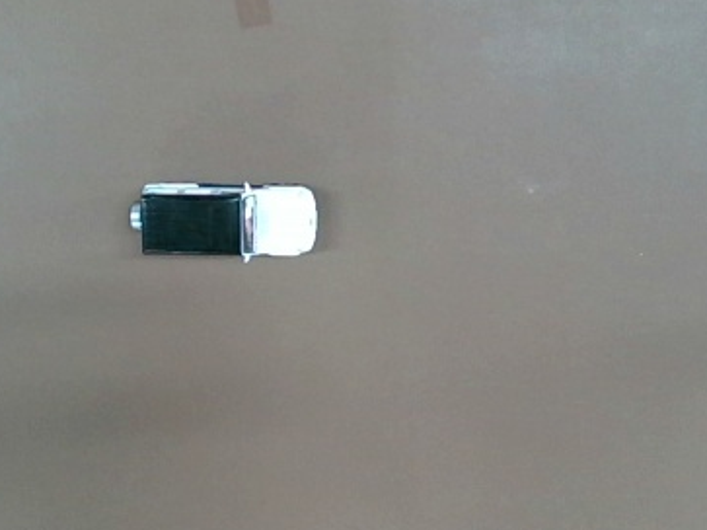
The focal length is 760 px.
Find the distance between the point at [483, 75] and the jeep near [230, 219]. In mm, please. Leave out the unit. 213
Of the jeep near [230, 219] and the point at [256, 495], which is a longer way from the camera? point at [256, 495]
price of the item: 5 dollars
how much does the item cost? 5 dollars
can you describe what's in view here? a small toy vehicle with a white hood and a dark roof sits on a plain brownish-grey surface, seen from above. it's left of centre with its front pointing right. there's also a small reddish-brown patch at the top edge, and the rest of the surface is mostly bare.
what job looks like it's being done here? it's not clear, but the robot may be about to pick up the little toy vehicle.
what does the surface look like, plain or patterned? mostly plain, with a few faint light marks
